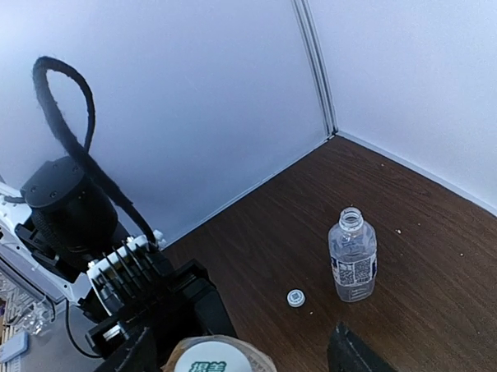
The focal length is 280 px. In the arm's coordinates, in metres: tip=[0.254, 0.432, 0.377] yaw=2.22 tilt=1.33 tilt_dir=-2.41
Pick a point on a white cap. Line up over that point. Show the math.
White cap: pixel (212, 367)
Spot straight below the gripper: (242, 344)
Error right in the image ≈ -0.010 m
Error up in the image ≈ -0.009 m
Image right, in the arm's axes = (cos(yaw), sin(yaw)) = (cos(2.22), sin(2.22)) = (-0.605, 0.797)
Image up, in the arm's axes = (-sin(yaw), cos(yaw)) = (-0.797, -0.605)
Move = error right * image right + error up * image up = -0.010 * (-0.605, 0.797) + (-0.009) * (-0.797, -0.605) = (0.013, -0.003) m
New position = tip + move = (0.254, 0.432) + (0.013, -0.003) = (0.267, 0.429) m
Distance to move = sqrt(0.013^2 + (-0.003)^2) = 0.013 m
Lined up before the move (within 0.02 m)? 0.013 < 0.02, so yes
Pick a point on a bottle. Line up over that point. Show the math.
Bottle: pixel (351, 237)
Spot straight below the gripper: (242, 344)
Error right in the image ≈ 0.085 m
Error up in the image ≈ 0.188 m
Image right, in the arm's axes = (cos(yaw), sin(yaw)) = (cos(2.22), sin(2.22)) = (-0.605, 0.797)
Image up, in the arm's axes = (-sin(yaw), cos(yaw)) = (-0.797, -0.605)
Move = error right * image right + error up * image up = 0.085 * (-0.605, 0.797) + 0.188 * (-0.797, -0.605) = (-0.201, -0.046) m
New position = tip + move = (0.254, 0.432) + (-0.201, -0.046) = (0.053, 0.386) m
Distance to move = sqrt((-0.201)^2 + (-0.046)^2) = 0.206 m
Lined up before the move (within 0.02 m)? 0.206 >= 0.02, so no
